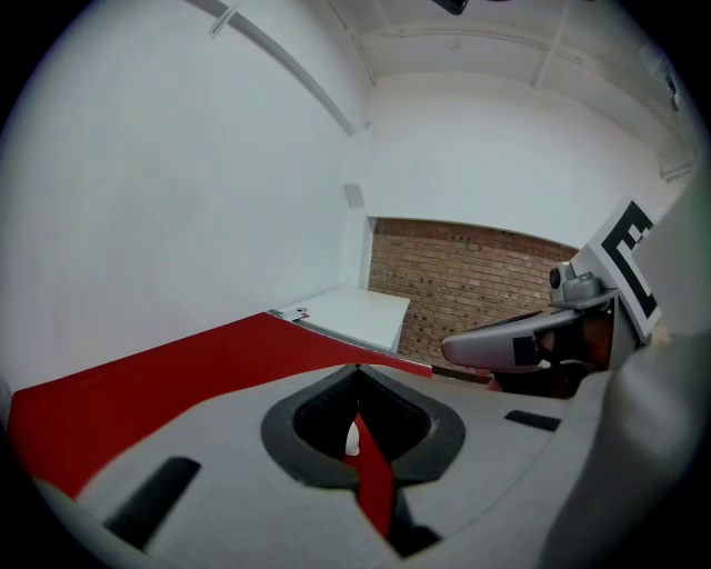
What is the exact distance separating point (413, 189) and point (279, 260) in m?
1.22

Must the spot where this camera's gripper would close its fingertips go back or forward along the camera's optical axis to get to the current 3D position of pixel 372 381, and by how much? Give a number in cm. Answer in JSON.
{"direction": "back", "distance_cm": 2.1}

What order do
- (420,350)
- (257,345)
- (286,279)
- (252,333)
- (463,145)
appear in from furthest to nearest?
(420,350) → (463,145) → (286,279) → (252,333) → (257,345)

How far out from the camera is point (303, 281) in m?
1.08

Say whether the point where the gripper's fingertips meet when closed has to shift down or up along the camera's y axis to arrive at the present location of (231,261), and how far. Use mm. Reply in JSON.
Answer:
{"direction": "up", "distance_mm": 141}

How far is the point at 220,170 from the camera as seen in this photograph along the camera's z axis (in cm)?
47.4

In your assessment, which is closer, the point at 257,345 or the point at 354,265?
the point at 257,345

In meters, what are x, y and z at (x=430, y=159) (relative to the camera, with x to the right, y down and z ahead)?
(0.655, -1.074, 1.202)

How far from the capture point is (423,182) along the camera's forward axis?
125.7cm

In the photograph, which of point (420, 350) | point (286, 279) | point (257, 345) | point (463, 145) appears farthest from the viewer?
point (420, 350)

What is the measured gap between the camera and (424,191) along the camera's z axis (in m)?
1.27

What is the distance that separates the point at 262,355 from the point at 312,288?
0.71m

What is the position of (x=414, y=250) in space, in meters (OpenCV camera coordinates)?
(0.559, -0.299, 1.512)

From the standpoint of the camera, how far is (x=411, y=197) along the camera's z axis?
4.309 feet

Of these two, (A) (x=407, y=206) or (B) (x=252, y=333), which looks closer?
(B) (x=252, y=333)

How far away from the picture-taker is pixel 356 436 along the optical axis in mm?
230

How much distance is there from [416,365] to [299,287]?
2.658ft

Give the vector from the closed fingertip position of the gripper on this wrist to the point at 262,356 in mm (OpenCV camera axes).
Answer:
(-315, 192, 381)

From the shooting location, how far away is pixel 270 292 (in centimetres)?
84.1

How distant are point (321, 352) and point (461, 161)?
1.73m

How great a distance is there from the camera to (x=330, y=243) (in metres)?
1.29

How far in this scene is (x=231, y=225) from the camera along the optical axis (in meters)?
0.58

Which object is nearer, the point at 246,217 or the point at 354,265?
the point at 246,217

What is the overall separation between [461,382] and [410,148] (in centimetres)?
234.5

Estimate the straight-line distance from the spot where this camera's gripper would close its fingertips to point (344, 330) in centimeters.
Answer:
65.4

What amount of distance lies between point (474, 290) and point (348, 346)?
1330mm

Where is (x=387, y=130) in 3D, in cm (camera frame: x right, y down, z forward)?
(31.1, -148.9, 129.8)
